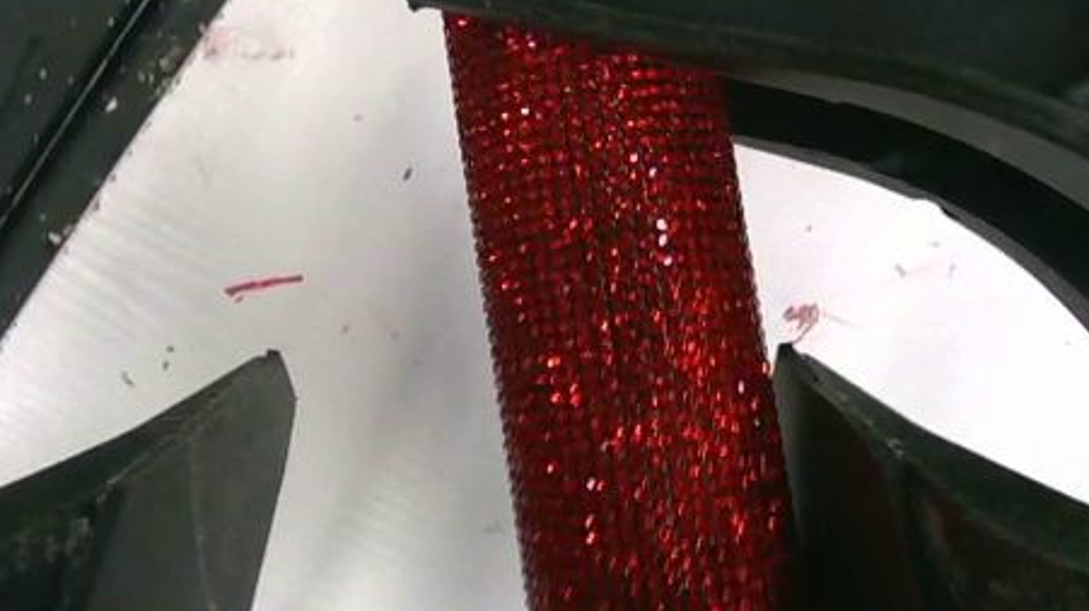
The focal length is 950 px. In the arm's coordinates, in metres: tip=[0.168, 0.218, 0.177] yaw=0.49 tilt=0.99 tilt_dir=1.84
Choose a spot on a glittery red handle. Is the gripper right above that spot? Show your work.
Glittery red handle: pixel (633, 375)
Going straight down, the gripper lands at: (528, 379)
Gap right in the picture ≈ -0.001 m
Gap up in the picture ≈ 0.003 m
Picture right, in the arm's axes = (cos(yaw), sin(yaw)) = (cos(0.49), sin(0.49)) = (0.882, 0.471)
Picture up, in the arm's axes = (-sin(yaw), cos(yaw)) = (-0.471, 0.882)
Move = gap right × picture right + gap up × picture up = -0.001 × (0.882, 0.471) + 0.003 × (-0.471, 0.882) = (-0.002, 0.002) m
Target = tip + move = (0.168, 0.218) + (-0.002, 0.002) = (0.166, 0.220) m
Distance to move = √((-0.002)² + 0.002²) = 0.003 m
Lined up (within 0.02 m)? 0.003 < 0.02, so yes
